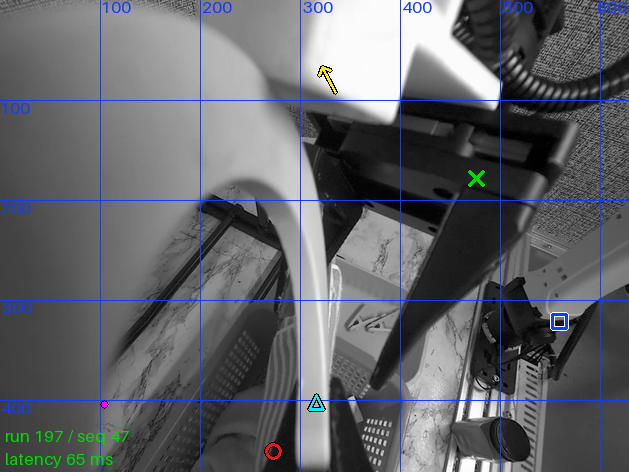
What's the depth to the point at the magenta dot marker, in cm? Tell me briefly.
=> About 38.9 cm from the camera.
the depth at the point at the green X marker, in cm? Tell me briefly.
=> It's 7.8 cm away.
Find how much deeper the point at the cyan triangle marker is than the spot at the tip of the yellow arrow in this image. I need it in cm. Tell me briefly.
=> I'd say 2.1 cm.
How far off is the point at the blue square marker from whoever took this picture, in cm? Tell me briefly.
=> I'd say 37.7 cm.
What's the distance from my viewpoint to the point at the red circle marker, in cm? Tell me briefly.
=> About 6.0 cm from the camera.
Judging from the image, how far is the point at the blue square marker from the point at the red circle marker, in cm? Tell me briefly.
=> approx 48.5 cm
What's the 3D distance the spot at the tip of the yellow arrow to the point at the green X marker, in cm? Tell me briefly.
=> About 6.0 cm, straight-line.
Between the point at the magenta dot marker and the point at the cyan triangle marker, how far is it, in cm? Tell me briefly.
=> Around 49.8 cm, point to point.
